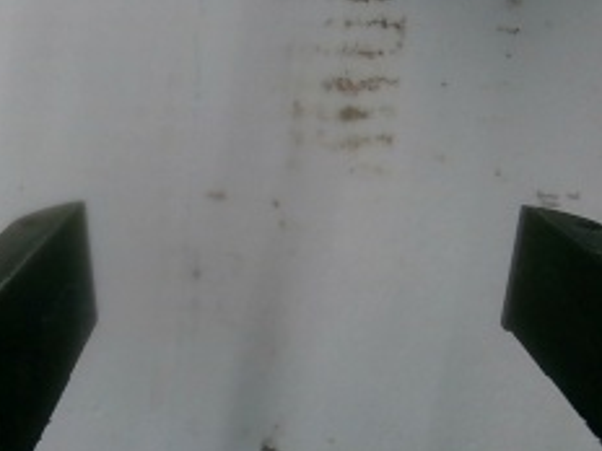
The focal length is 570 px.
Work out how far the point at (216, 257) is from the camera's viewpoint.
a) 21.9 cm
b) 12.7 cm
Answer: a) 21.9 cm
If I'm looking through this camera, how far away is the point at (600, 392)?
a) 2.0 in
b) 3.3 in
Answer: b) 3.3 in
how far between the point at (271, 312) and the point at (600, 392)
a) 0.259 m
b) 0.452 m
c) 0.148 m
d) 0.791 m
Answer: c) 0.148 m
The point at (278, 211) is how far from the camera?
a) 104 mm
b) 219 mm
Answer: b) 219 mm
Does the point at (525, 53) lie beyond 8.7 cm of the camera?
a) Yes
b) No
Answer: a) Yes
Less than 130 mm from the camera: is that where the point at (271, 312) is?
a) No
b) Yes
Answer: a) No
